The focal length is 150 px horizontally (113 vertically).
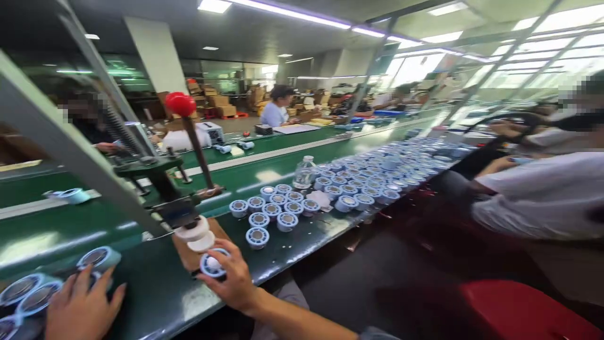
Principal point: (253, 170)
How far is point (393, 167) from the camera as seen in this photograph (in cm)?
72.6

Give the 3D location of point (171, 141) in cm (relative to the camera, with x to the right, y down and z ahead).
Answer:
(-56.4, -26.4, 101.6)

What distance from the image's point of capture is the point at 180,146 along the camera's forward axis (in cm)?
104.0

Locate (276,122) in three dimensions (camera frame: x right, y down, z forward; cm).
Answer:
(24.5, -68.4, 159.1)

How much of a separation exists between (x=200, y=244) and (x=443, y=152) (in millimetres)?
1506

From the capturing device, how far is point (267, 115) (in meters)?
1.685

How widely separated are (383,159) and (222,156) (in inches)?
38.25

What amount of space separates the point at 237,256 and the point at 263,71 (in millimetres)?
9180

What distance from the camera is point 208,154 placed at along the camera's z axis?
1.066 m

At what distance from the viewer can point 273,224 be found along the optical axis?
0.465 m

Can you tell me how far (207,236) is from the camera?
380 millimetres

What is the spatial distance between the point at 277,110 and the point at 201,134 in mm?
1039

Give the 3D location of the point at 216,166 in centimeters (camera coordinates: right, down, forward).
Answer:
(-21.6, -3.3, 85.5)

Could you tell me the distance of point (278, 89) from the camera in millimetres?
1354

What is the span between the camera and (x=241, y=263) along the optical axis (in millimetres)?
277

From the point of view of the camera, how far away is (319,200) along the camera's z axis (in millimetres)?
539
